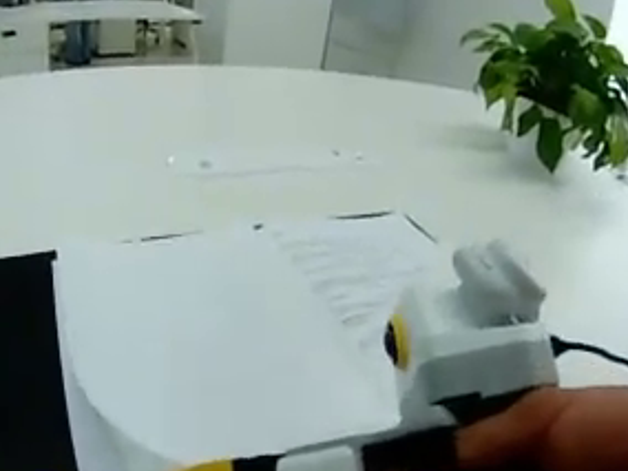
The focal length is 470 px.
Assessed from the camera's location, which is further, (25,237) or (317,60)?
(317,60)

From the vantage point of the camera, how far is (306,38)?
3030 millimetres

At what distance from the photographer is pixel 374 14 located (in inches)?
126.21

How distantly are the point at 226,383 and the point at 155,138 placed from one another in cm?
43.5

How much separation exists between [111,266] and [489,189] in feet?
1.879

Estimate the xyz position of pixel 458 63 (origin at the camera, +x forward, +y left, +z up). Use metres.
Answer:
(2.760, -0.957, 1.104)

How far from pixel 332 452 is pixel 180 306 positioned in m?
0.206

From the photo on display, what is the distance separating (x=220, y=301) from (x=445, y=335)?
0.203 meters

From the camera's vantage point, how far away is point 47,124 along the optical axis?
60.4 centimetres

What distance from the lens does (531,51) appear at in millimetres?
820

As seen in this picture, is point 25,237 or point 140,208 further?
point 140,208

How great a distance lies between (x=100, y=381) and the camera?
25.6cm

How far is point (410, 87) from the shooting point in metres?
1.312

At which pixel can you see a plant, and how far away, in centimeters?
(562, 76), 77.2 centimeters

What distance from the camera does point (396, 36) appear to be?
3118 millimetres

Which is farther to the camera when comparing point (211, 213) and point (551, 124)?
point (551, 124)

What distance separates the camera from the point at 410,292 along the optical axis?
0.211m

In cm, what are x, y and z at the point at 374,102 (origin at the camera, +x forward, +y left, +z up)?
(101.9, -14.3, 29.8)
